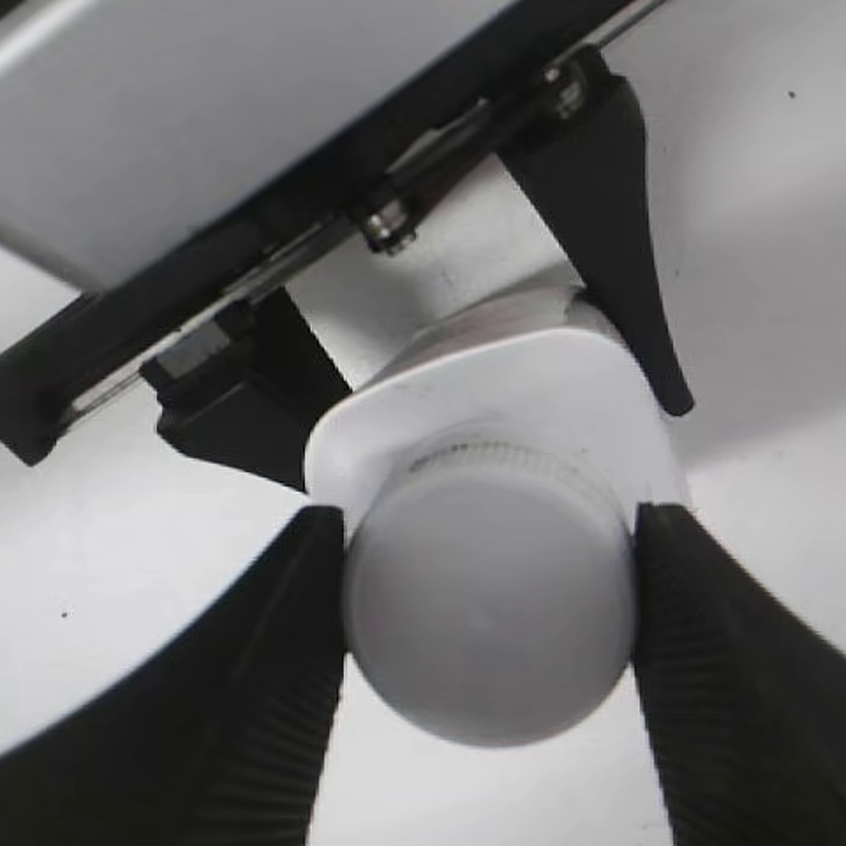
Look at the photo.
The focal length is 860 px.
1. What distance is the cap from the robot's fingertips, in metres?
roughly 0.023m
